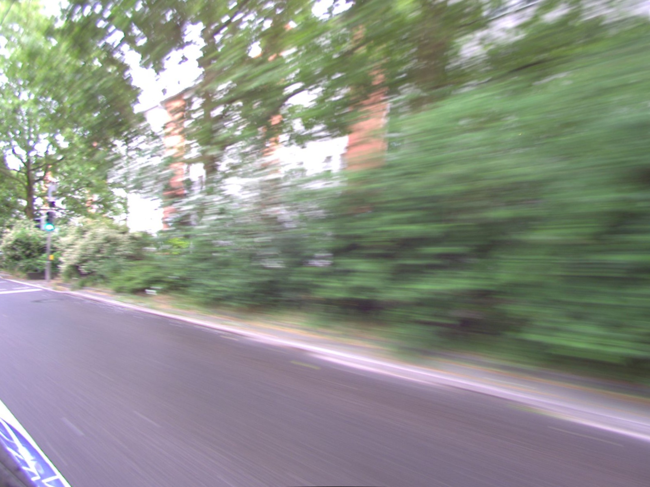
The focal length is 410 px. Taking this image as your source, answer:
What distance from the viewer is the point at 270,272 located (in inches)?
313

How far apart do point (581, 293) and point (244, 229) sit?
6.06m

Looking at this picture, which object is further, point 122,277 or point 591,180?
point 122,277

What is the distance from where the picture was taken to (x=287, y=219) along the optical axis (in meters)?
8.36

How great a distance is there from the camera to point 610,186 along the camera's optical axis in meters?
3.47

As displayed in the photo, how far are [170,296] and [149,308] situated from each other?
0.55m

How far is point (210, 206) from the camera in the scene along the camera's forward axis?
9.34 m

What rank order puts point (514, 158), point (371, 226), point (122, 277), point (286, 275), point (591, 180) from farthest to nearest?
point (122, 277) → point (286, 275) → point (371, 226) → point (514, 158) → point (591, 180)

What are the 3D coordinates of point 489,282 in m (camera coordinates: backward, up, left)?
(-4.10, -0.39, -1.70)

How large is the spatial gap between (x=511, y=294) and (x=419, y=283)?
1.06 meters

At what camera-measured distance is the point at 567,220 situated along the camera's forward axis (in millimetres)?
3879

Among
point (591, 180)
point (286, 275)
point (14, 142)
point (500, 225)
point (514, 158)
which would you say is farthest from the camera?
point (14, 142)

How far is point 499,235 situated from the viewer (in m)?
4.40

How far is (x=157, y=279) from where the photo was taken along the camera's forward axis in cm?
1044

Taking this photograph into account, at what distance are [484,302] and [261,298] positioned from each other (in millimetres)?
4246

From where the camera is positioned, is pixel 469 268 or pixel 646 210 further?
pixel 469 268

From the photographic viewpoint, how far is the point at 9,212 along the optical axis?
27571 mm

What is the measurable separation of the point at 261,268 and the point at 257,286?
917 mm

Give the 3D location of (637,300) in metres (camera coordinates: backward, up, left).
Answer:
(-3.34, -0.47, -2.65)

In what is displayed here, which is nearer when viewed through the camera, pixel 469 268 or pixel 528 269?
pixel 528 269

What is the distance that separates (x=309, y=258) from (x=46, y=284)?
16478 millimetres

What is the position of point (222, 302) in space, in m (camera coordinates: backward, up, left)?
(-8.56, -1.19, 2.14)

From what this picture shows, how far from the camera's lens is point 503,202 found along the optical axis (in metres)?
4.77
